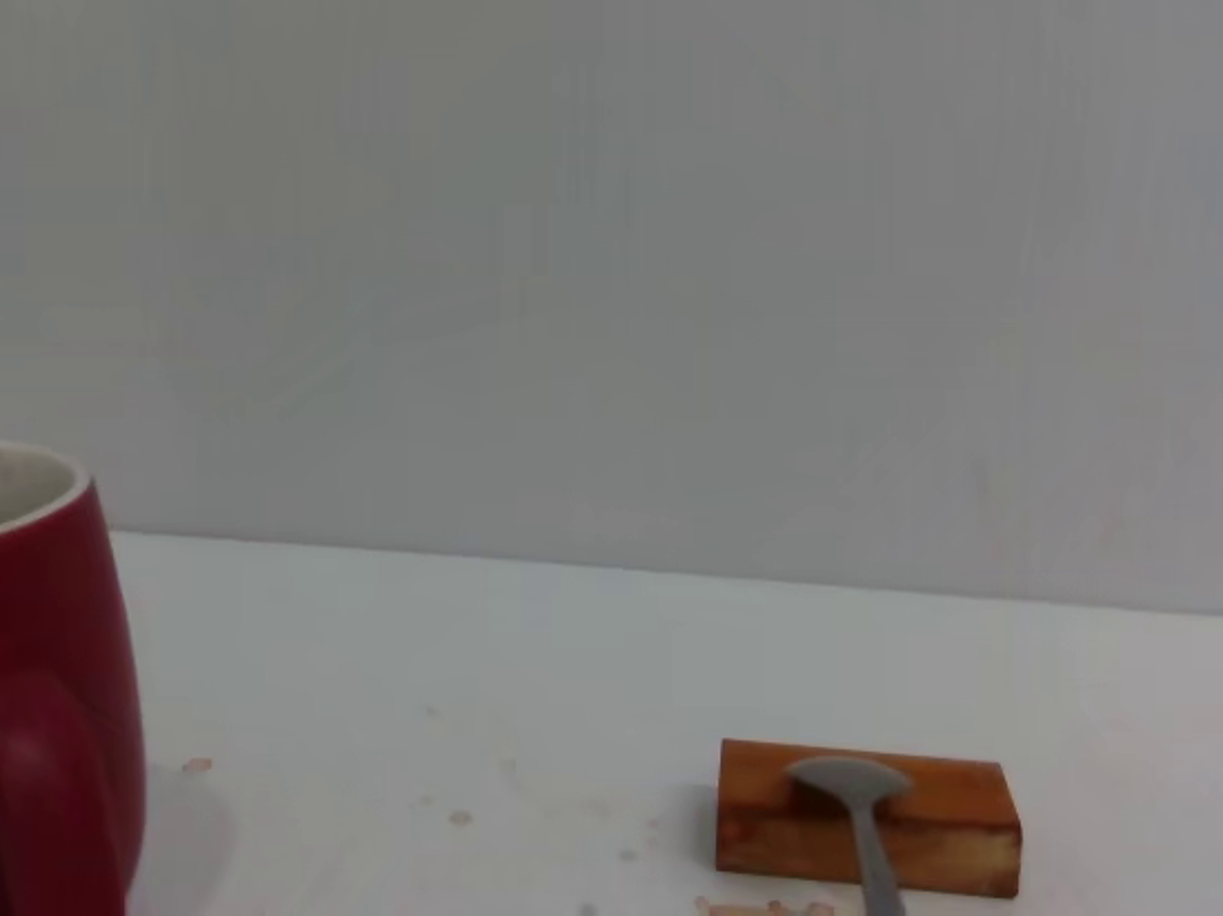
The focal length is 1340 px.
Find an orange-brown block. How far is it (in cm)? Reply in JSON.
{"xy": [955, 828], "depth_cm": 27.1}
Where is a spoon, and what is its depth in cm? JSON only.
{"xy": [859, 783], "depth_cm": 28.0}
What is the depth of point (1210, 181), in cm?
39.7
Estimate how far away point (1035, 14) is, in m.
0.392
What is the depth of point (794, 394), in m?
0.434
